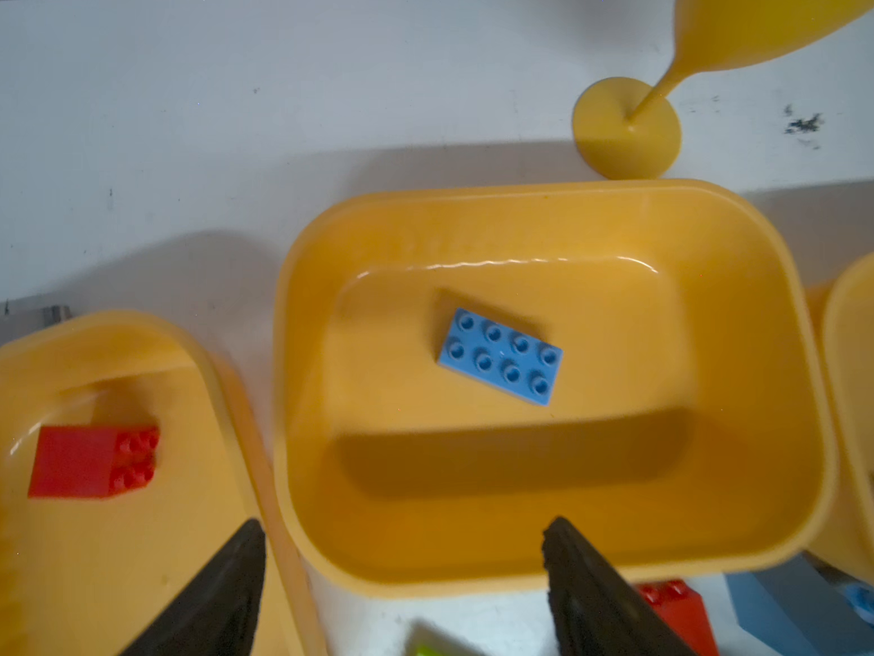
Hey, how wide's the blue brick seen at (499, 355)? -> 3.2 centimetres
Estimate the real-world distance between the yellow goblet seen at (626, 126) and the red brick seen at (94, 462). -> 36.3 centimetres
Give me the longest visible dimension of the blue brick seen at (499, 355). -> 6.4 centimetres
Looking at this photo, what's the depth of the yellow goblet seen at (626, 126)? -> 25.8 centimetres
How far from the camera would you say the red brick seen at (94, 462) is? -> 18.6 centimetres
